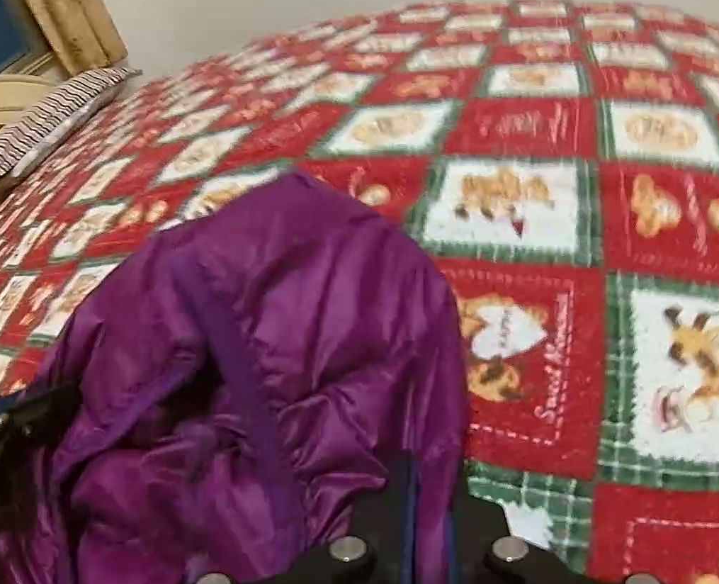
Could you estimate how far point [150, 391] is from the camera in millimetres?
Point [150, 391] sits about 130 millimetres away.
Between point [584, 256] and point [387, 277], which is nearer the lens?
Point [387, 277] is in front.
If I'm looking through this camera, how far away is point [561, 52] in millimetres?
Approximately 391 millimetres.
